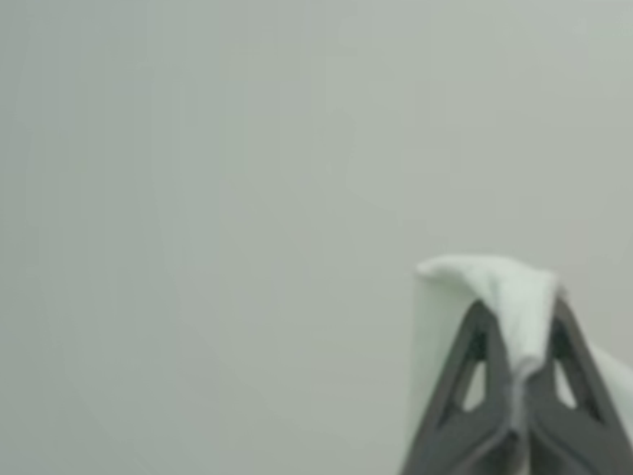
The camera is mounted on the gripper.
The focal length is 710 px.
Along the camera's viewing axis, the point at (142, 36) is 26.1 in out.
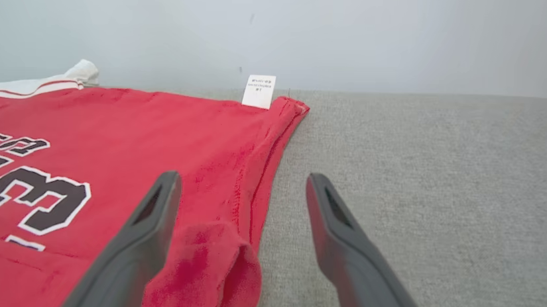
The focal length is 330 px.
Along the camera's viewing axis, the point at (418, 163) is 9.0 in out.
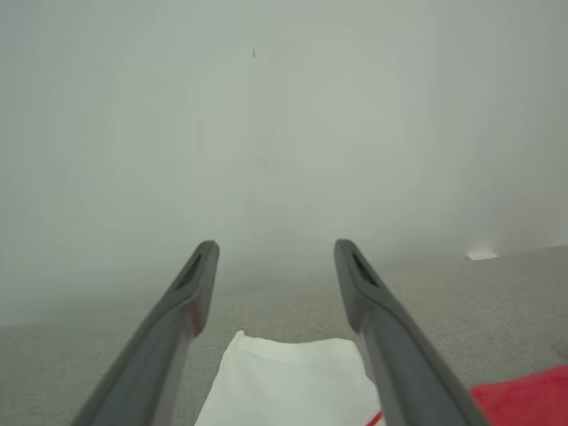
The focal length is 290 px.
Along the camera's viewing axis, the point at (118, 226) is 19.1 in out.
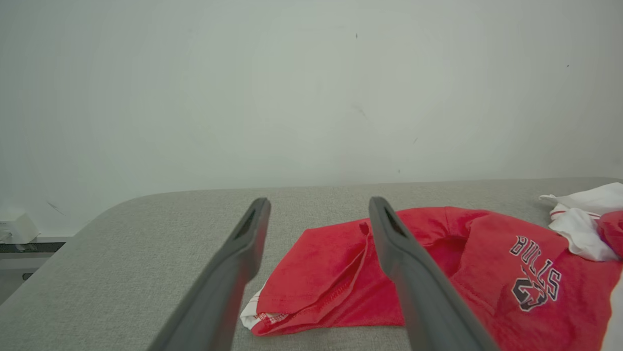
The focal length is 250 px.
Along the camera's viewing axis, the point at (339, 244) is 9.0 in out.
